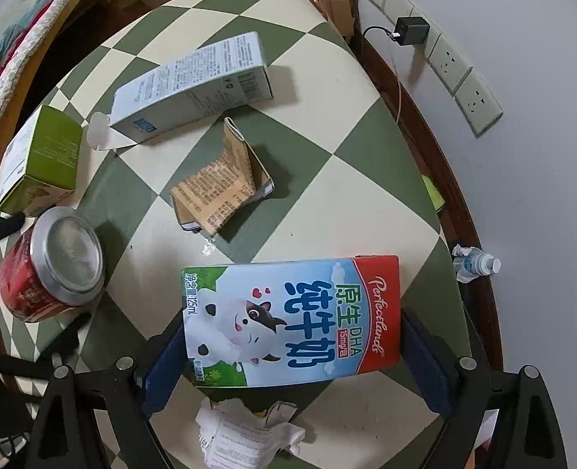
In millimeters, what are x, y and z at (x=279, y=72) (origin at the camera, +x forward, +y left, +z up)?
(152, 7, 113)

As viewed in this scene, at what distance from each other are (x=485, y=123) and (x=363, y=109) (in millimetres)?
357

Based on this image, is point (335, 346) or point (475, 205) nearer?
point (335, 346)

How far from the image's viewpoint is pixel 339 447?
0.385ft

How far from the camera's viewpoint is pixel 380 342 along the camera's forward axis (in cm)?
9.2

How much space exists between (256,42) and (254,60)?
17 mm

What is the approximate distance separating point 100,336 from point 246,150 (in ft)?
0.578

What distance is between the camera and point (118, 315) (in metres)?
0.146

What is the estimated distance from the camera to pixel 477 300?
0.497 m

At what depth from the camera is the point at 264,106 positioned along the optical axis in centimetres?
14.9

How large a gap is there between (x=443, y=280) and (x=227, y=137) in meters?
0.143

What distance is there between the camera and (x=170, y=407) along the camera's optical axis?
0.134 metres

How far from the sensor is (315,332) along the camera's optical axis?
91 millimetres

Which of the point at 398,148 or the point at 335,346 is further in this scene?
the point at 398,148

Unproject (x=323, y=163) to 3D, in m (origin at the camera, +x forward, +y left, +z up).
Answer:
(0.140, -0.020, 0.040)

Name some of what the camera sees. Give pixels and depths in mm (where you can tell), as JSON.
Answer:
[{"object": "table", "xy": [359, 190], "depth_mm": 136}, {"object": "small plastic bottle", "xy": [477, 265], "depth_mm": 411}, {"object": "black charger", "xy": [411, 30]}]

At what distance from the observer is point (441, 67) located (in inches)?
13.68

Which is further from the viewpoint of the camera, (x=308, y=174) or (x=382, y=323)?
(x=308, y=174)
